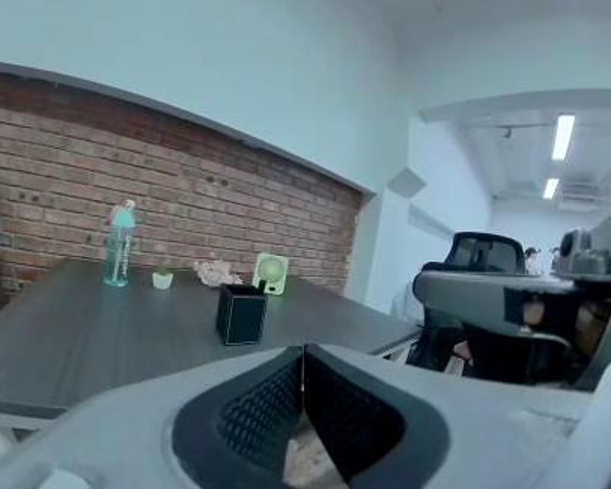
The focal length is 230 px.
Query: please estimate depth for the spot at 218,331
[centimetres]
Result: Estimated at 51.2 cm.
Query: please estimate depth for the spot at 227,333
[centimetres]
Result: Estimated at 47.5 cm.
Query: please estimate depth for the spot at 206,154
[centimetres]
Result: Estimated at 98.3 cm.
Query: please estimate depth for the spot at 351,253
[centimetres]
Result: Estimated at 173.0 cm.
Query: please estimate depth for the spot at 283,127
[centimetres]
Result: Estimated at 106.6 cm.
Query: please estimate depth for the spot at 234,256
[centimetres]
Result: Estimated at 115.1 cm.
